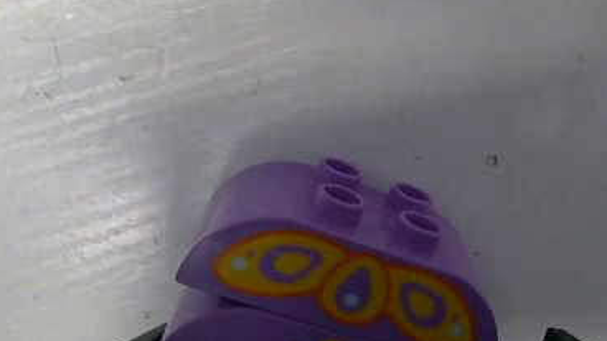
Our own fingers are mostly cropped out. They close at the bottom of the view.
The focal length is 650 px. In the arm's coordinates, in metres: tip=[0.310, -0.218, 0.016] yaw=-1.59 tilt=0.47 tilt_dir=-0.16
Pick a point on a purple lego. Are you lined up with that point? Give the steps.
Purple lego: pixel (329, 297)
Spot straight below the gripper: (361, 337)
Offset right in the picture ≈ -0.007 m
Offset up in the picture ≈ 0.027 m
Picture right, in the arm's axes = (cos(yaw), sin(yaw)) = (cos(-1.59), sin(-1.59)) = (-0.019, -1.000)
Picture up, in the arm's axes = (-sin(yaw), cos(yaw)) = (1.000, -0.019)
Move = offset right × picture right + offset up × picture up = -0.007 × (-0.019, -1.000) + 0.027 × (1.000, -0.019) = (0.027, 0.006) m
Target = tip + move = (0.310, -0.218) + (0.027, 0.006) = (0.337, -0.212) m
Length of the move = √(0.027² + 0.006²) = 0.028 m
Lined up (within 0.02 m)? 0.028 ≥ 0.02, so no
